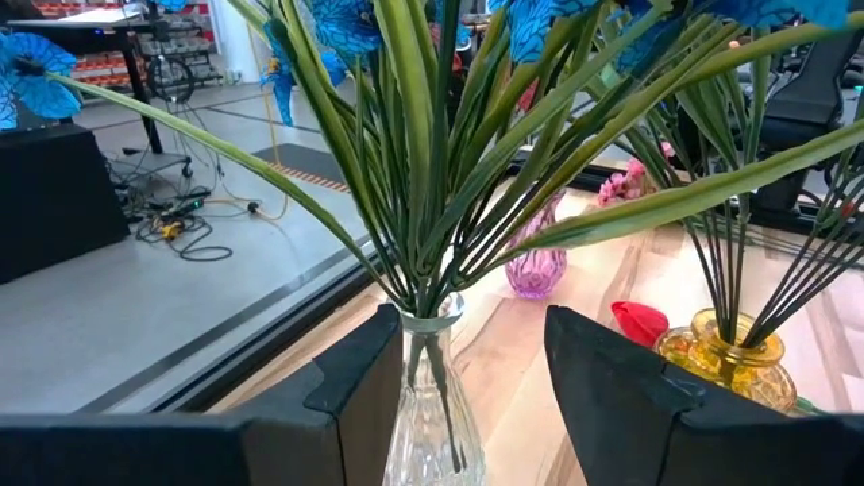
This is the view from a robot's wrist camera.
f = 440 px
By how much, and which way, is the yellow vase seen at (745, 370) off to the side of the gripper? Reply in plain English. 6.2in right, roughly.
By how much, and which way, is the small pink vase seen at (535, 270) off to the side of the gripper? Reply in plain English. 3.3in right, roughly.
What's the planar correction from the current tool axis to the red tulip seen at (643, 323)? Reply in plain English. Move the gripper 6.5in right and 5.2in down.
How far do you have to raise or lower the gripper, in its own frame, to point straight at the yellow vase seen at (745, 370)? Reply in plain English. Offset is 3.4in down.
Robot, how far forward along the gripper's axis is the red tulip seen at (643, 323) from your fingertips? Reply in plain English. I'd say 9.0in.
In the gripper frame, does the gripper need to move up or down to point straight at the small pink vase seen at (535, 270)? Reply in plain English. Shift down.
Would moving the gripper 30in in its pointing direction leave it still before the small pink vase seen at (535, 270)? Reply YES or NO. NO
